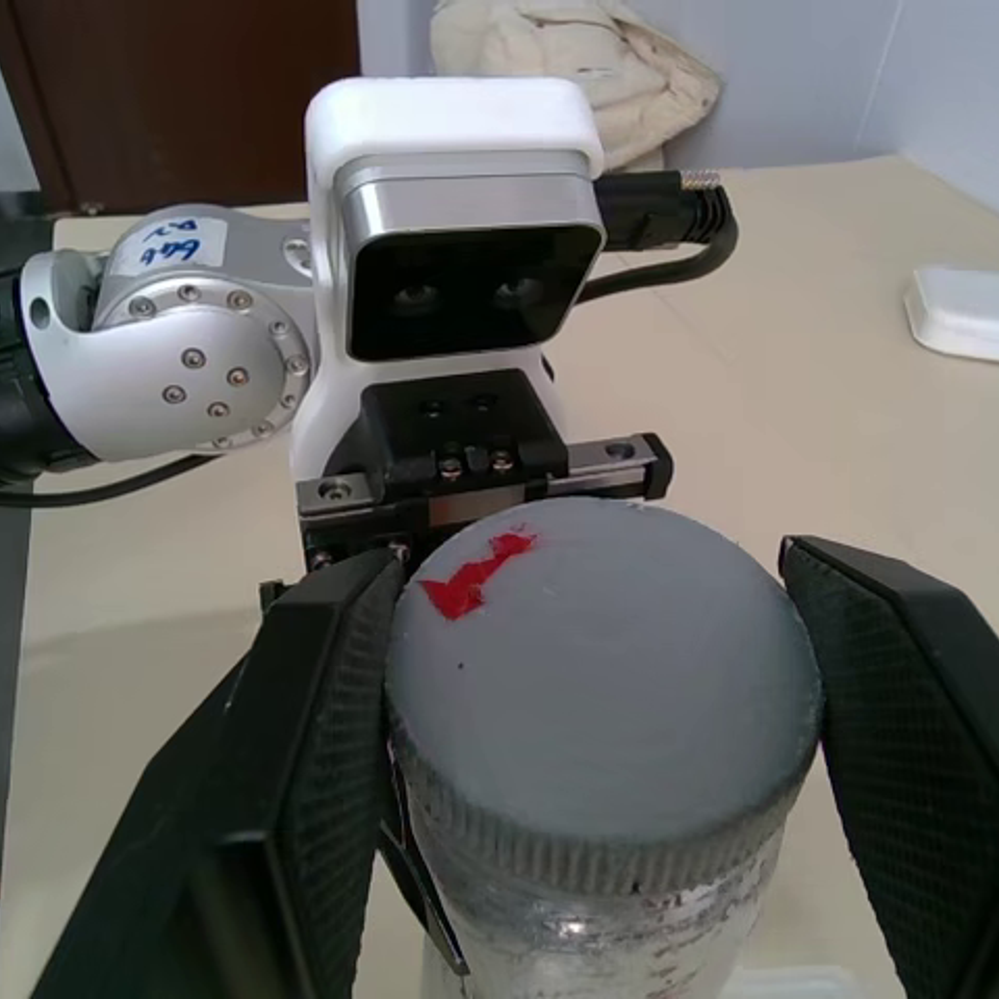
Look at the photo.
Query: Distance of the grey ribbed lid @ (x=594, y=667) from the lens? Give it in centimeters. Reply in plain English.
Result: The grey ribbed lid @ (x=594, y=667) has a depth from the camera of 8.8 cm.
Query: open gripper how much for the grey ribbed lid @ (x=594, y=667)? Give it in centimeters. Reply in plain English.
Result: The grey ribbed lid @ (x=594, y=667) is roughly 4.5 cm across.
